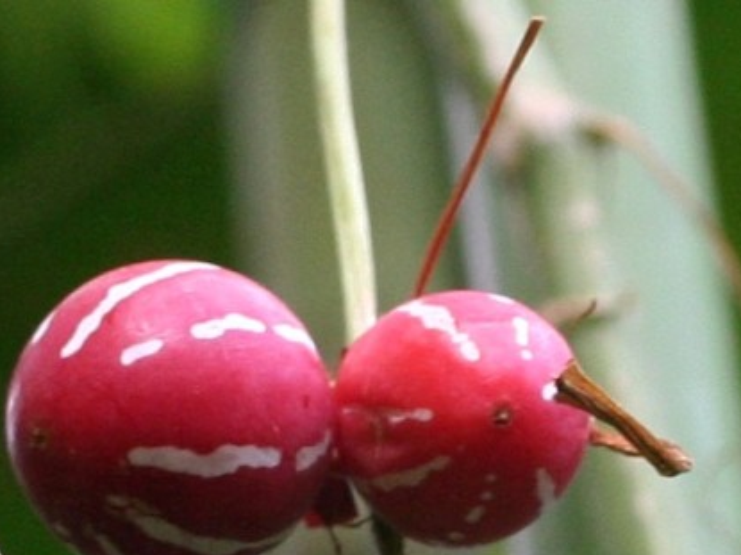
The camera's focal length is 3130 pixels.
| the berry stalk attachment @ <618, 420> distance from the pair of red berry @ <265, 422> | 20 mm |
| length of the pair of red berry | 32 mm |
